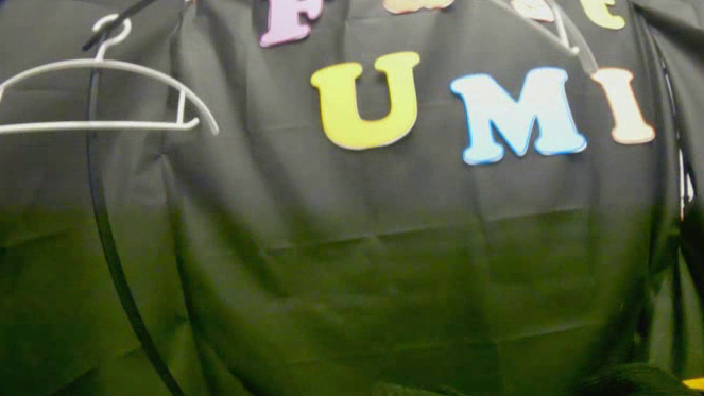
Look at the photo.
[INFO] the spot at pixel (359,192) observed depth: 969 mm.
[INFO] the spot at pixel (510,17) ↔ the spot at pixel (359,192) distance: 807 mm.
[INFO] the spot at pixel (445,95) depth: 924 mm.
